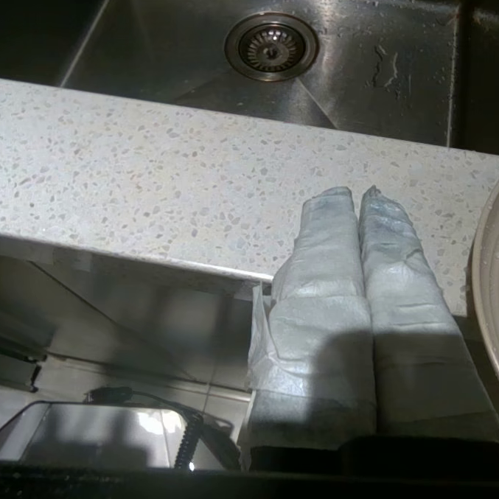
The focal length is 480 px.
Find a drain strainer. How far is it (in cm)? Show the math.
Position in the image: (271, 44)
Edge pixels: (225, 46), (317, 46)
Size in pixels = 317 - 225 = 92 px
Real size ≈ 11.8 cm
Distance from the camera = focal length × real size / size in pixels = 480 × 11.8 / 92 = 61.6 cm
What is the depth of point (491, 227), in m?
0.25
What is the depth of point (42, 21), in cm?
54.5
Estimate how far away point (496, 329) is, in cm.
23.0
